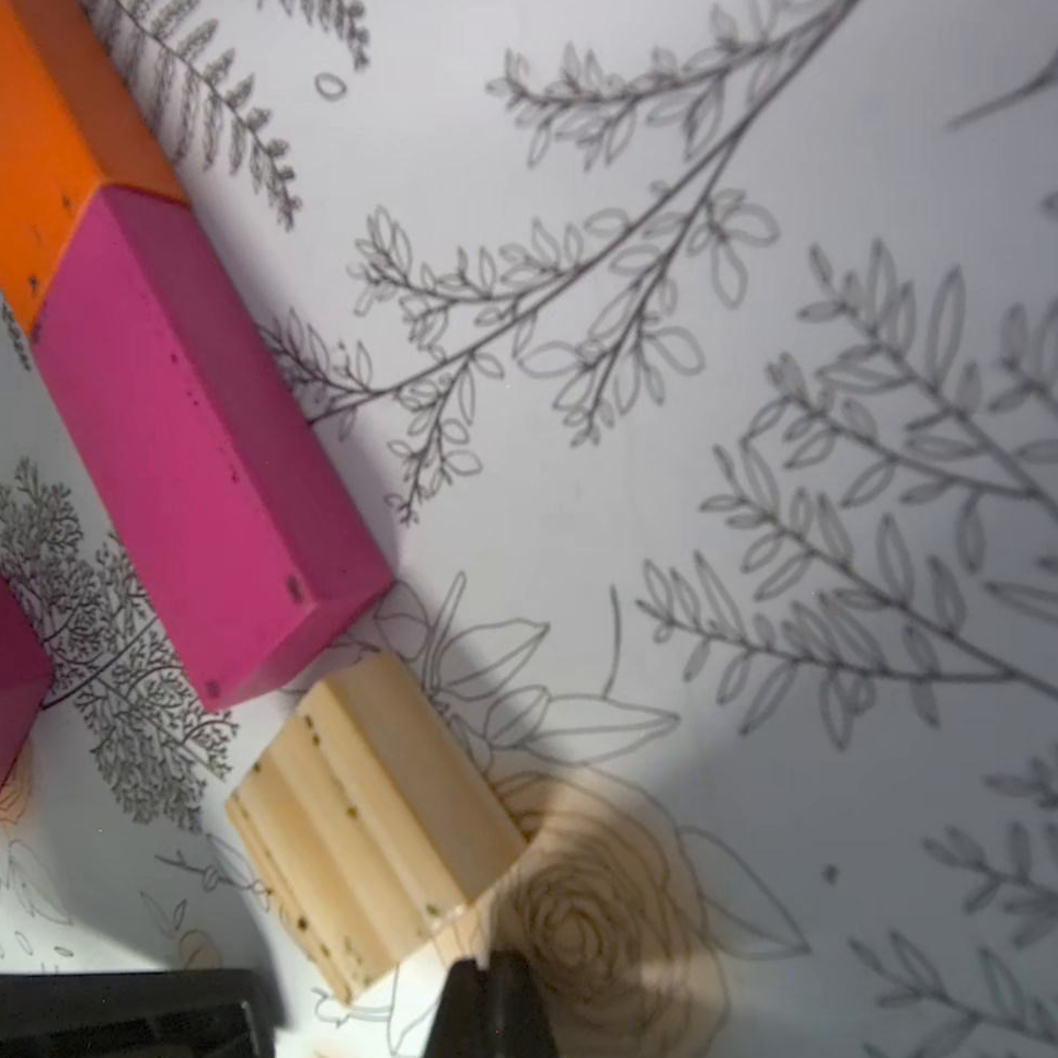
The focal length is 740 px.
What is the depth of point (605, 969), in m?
0.089
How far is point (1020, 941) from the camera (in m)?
0.066
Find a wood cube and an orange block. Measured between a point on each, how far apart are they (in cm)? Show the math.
Wood cube: at (378, 836), depth ≈ 8.6 cm
Orange block: at (35, 128), depth ≈ 9.9 cm
Gap across the image ≈ 9.7 cm
Depth gap = 9.9 - 8.6 = 1.3 cm
Distance = sqrt(gap across the image^2 + depth gap^2) = sqrt(9.7^2 + 1.3^2) = 9.8 cm
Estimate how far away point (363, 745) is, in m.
0.086
